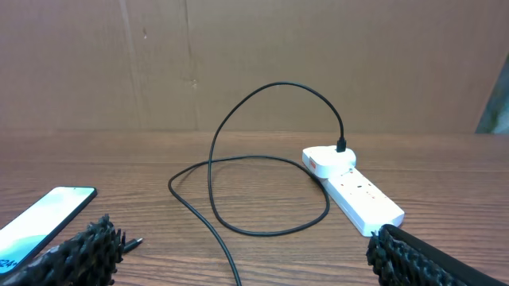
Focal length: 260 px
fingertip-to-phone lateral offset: Left by 29.2 centimetres.
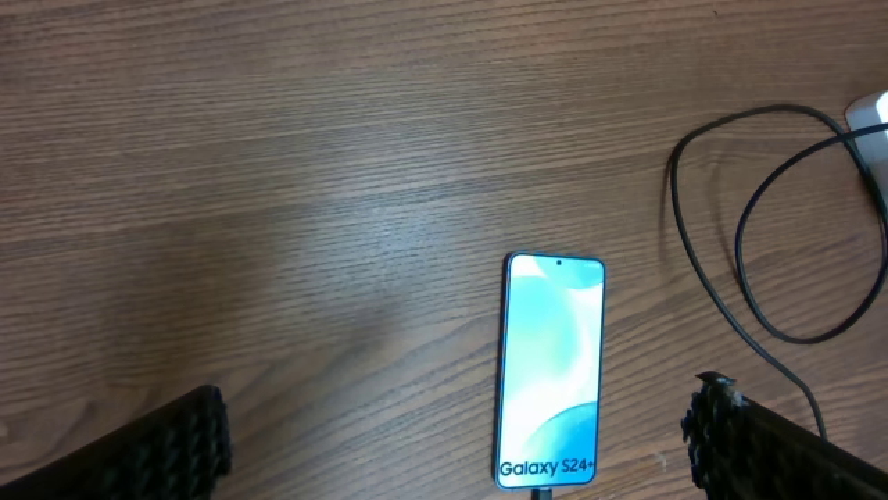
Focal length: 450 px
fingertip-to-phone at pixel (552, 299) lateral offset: Right by 7.4 centimetres.
